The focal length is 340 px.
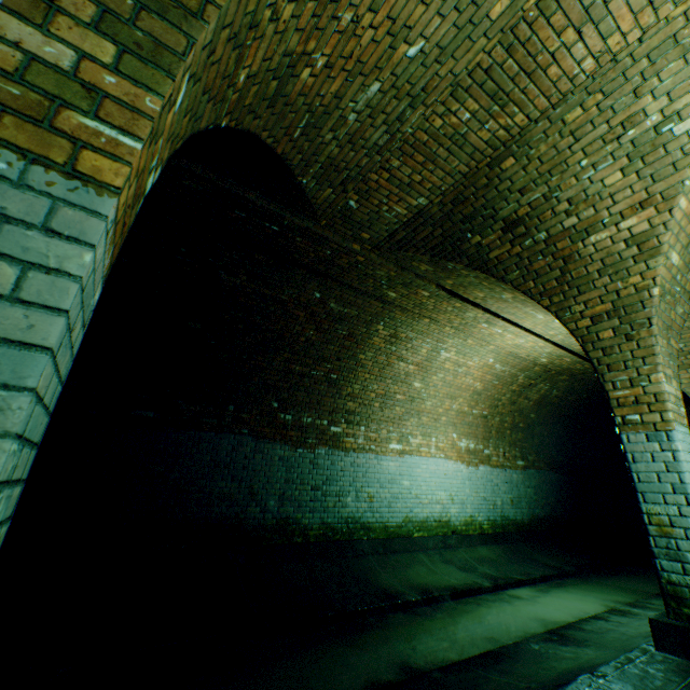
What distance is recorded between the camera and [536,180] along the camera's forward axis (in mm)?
3602

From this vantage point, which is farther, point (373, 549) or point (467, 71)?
point (373, 549)

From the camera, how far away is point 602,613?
491cm

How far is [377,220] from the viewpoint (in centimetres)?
447

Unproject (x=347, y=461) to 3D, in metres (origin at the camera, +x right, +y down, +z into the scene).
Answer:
(0.05, 2.34, 6.91)

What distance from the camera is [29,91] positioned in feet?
2.84

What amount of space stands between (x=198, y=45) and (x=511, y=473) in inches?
442

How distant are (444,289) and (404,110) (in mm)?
3199

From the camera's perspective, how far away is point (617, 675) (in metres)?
2.49

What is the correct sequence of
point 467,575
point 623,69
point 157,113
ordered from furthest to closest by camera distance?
point 467,575
point 623,69
point 157,113

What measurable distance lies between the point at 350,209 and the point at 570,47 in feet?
7.95

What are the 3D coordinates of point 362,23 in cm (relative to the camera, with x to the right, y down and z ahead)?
(11, -204, 219)

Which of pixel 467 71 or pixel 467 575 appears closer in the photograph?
pixel 467 71

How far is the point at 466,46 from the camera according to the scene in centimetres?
264

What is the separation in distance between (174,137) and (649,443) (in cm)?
456

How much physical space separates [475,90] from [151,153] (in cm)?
294

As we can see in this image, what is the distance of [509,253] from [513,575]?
6.50 meters

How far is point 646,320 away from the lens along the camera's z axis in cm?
352

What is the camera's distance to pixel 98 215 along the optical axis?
0.89 metres

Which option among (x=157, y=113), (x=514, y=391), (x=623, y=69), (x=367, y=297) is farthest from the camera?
(x=514, y=391)

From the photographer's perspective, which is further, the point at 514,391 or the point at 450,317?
the point at 514,391

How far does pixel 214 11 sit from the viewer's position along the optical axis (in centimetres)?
120

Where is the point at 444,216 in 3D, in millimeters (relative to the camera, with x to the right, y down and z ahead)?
(1232, -1591, 4262)
